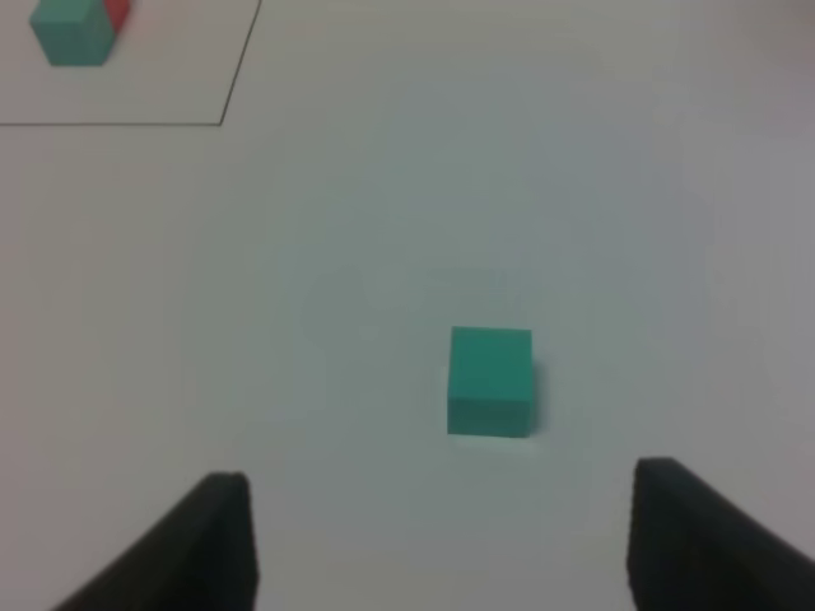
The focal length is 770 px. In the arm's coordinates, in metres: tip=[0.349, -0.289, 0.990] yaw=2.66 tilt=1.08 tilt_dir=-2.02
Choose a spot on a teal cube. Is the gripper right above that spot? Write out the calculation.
Teal cube: at (490, 383)
Where the gripper would land: below the picture
Error right in the picture ~ 0.032 m
Error up in the picture ~ 0.150 m
Picture right, in the arm's axes = (cos(yaw), sin(yaw)) = (cos(2.66), sin(2.66)) = (-0.886, 0.463)
Picture up, in the arm's axes = (-sin(yaw), cos(yaw)) = (-0.463, -0.886)
Move = error right * picture right + error up * picture up = 0.032 * (-0.886, 0.463) + 0.150 * (-0.463, -0.886) = (-0.098, -0.118) m
Target = tip + move = (0.349, -0.289) + (-0.098, -0.118) = (0.251, -0.407) m
Length of the move = sqrt((-0.098)**2 + (-0.118)**2) = 0.153 m
Lined up (within 0.02 m)? 0.153 >= 0.02, so no
